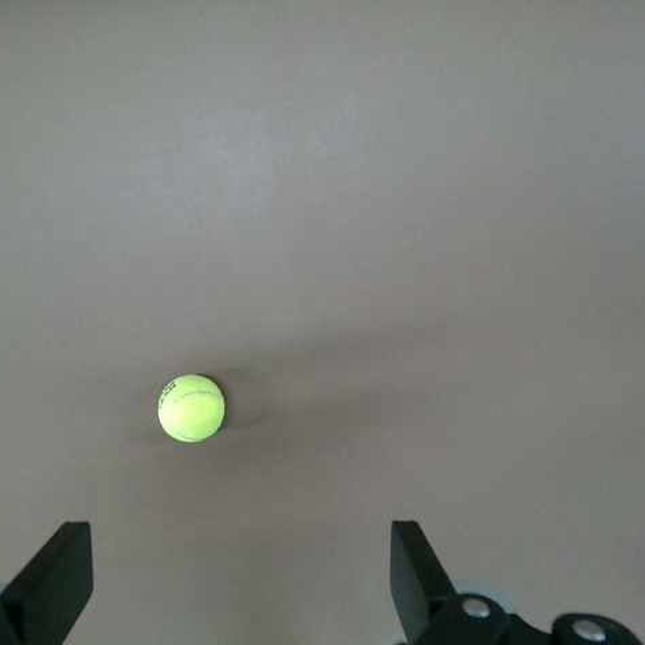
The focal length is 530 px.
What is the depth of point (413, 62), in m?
0.503
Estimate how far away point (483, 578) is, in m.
0.614
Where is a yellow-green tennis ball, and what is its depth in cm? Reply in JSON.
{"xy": [191, 406], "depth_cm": 49.9}
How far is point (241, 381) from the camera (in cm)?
56.3
